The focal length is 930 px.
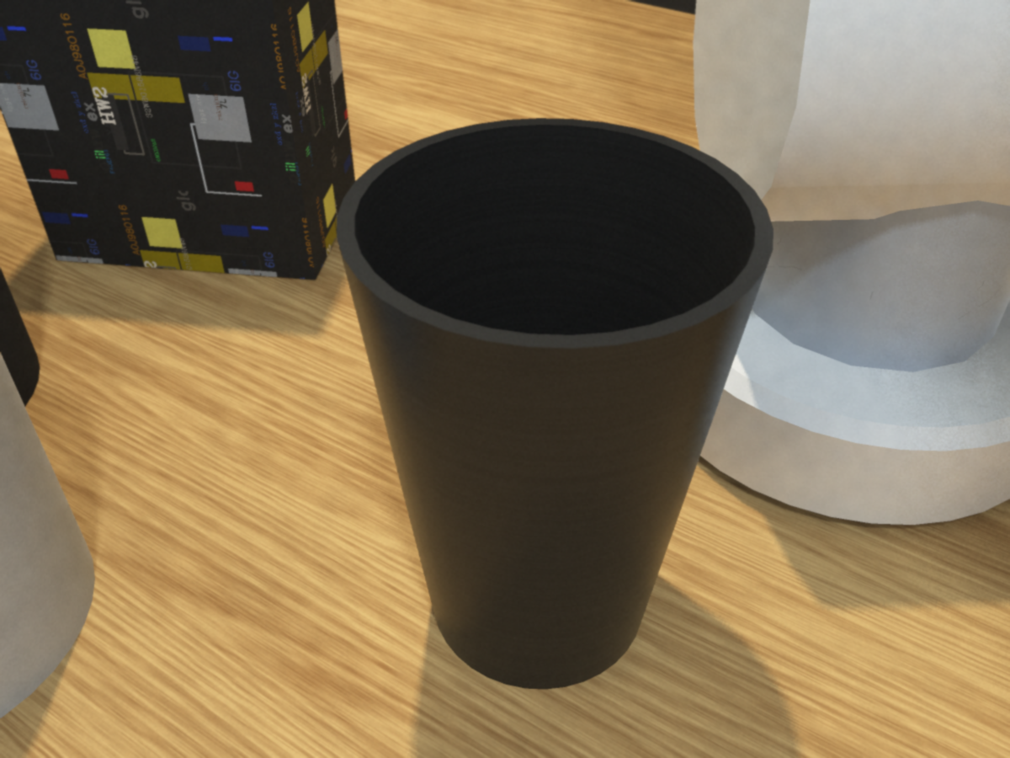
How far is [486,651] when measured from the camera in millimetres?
203

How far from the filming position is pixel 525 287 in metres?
0.21

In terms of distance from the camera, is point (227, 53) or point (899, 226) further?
point (227, 53)

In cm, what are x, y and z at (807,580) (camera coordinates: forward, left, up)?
(23.3, -7.6, -5.0)

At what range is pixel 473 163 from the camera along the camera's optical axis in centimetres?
18.7

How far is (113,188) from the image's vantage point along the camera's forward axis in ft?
1.04

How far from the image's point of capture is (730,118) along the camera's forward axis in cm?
22.5

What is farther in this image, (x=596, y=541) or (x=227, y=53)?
(x=227, y=53)

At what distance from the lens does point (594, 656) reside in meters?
0.20

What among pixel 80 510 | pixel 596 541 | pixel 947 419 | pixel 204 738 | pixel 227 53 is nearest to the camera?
pixel 596 541

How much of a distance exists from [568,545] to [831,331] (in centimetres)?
11.0

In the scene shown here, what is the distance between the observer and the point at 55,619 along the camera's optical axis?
0.21 metres

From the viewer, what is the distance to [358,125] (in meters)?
0.43

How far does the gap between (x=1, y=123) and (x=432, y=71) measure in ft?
0.66

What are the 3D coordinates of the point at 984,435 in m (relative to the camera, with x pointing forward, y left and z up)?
(0.226, -0.116, -0.014)

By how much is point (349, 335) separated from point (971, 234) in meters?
0.18

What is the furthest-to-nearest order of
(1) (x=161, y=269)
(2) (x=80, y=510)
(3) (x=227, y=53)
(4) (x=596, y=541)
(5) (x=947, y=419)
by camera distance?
(1) (x=161, y=269)
(3) (x=227, y=53)
(2) (x=80, y=510)
(5) (x=947, y=419)
(4) (x=596, y=541)

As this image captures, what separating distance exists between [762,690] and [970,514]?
80 millimetres

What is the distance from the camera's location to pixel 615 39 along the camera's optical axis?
505 millimetres

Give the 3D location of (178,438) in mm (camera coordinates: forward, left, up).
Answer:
(271, 95, -17)

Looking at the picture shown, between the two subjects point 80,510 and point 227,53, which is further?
point 227,53

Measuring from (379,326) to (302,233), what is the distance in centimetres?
18.3

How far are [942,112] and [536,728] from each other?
15.2cm
